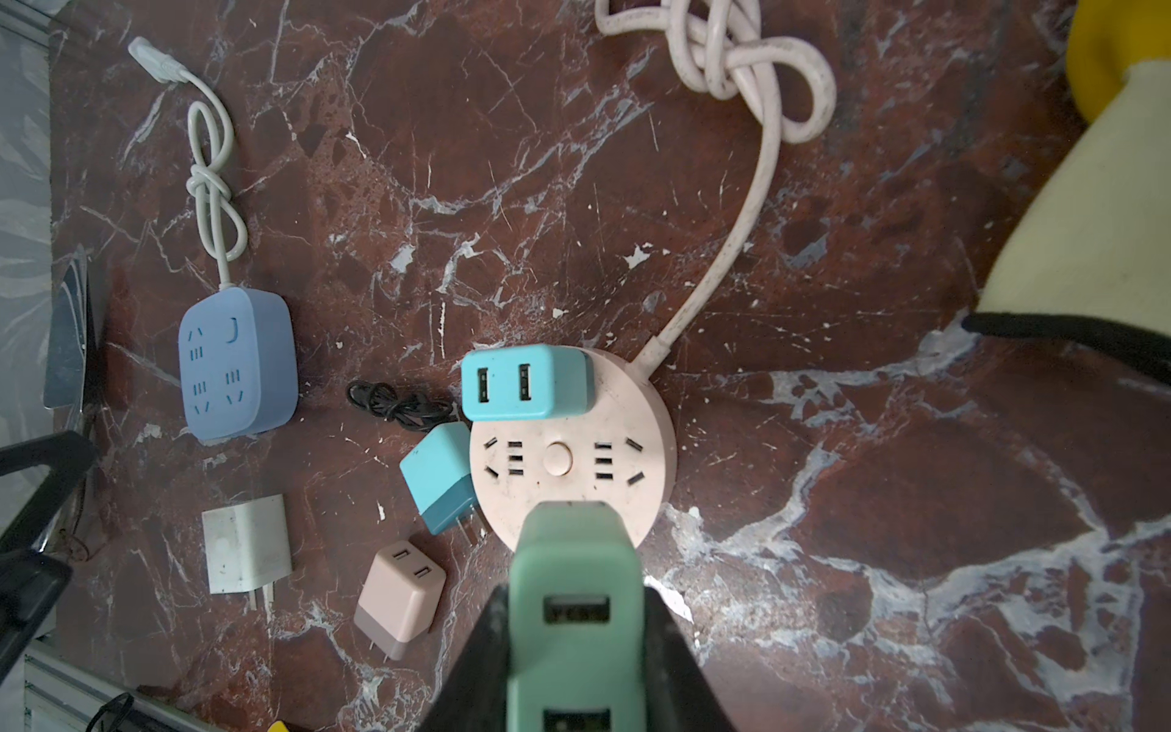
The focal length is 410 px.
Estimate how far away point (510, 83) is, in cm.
24.1
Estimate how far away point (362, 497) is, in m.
0.28
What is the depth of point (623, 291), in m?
0.21
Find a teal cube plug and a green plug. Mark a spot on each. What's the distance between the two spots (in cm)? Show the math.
Teal cube plug: pixel (436, 466), depth: about 22.6 cm
Green plug: pixel (575, 581), depth: about 7.9 cm
Gap in the image plane: about 7.5 cm
Depth gap = 22.6 - 7.9 = 14.7 cm
Distance = sqrt(gap in the image plane^2 + depth gap^2) = sqrt(7.5^2 + 14.7^2) = 16.5 cm
